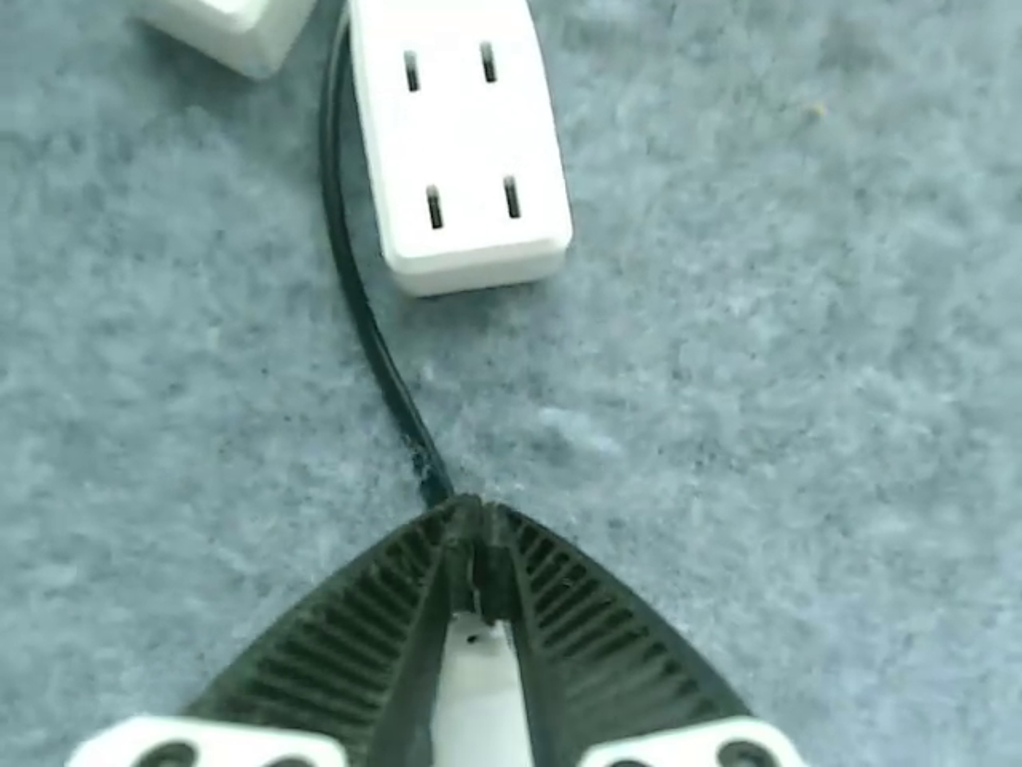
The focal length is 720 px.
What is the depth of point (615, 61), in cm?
13.2
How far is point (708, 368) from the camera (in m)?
0.129
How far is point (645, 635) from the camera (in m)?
0.093
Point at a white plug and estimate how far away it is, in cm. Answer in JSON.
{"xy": [463, 152], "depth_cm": 10.9}
